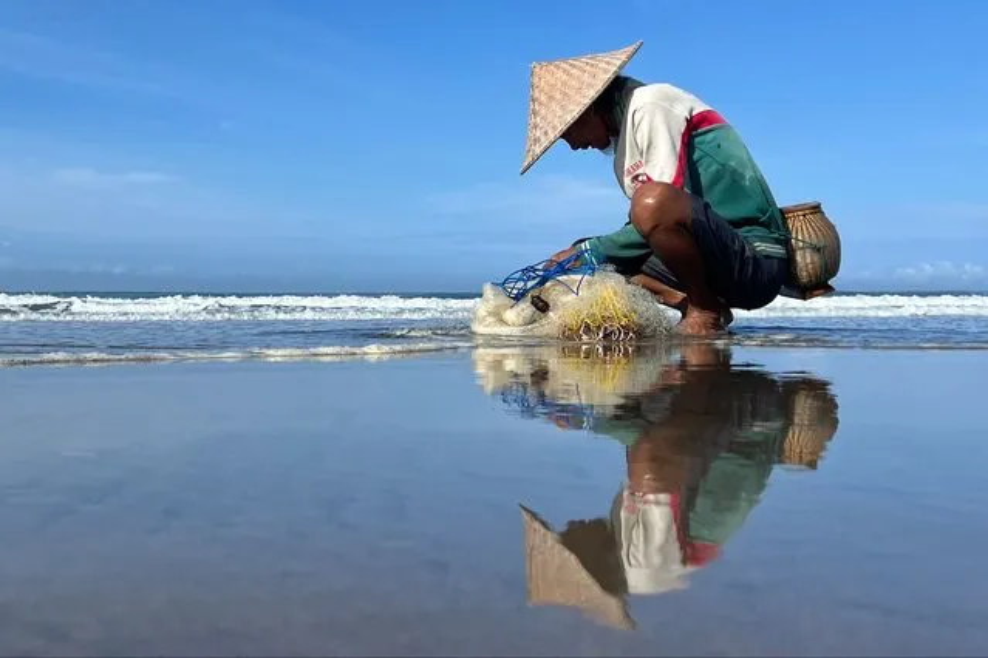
In three-dimensional space, how far apart are the fishing net at <571, 308> and the basket on back at <812, 249>?
1) 0.45 meters 2) 1.32 meters 3) 0.77 meters 4) 0.26 meters
3
Which would measure longer end to end, the conical straw hat at <566, 94> or the basket on back at <812, 249>?
1) the conical straw hat 2) the basket on back
1
What's the end-to-end length of the fishing net at <571, 308>?
1) 0.30 meters 2) 2.54 meters 3) 0.61 meters 4) 1.24 meters
3
What is the distance between the camera and the fisherman at <667, 187>?
1) 2.77 meters 2) 4.02 meters
2
